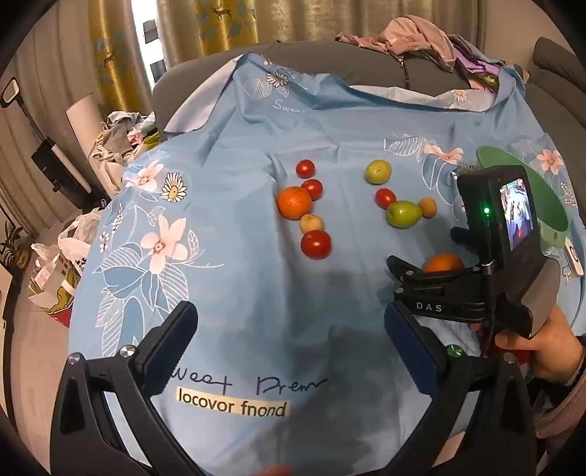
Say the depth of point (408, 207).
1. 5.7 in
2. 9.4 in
2
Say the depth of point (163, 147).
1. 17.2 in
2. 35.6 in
1
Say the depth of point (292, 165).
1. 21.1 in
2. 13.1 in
2
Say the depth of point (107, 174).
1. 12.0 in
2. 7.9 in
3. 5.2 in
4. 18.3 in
4
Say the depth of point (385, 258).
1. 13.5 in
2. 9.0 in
2
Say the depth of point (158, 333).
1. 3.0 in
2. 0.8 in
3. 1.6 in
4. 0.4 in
1
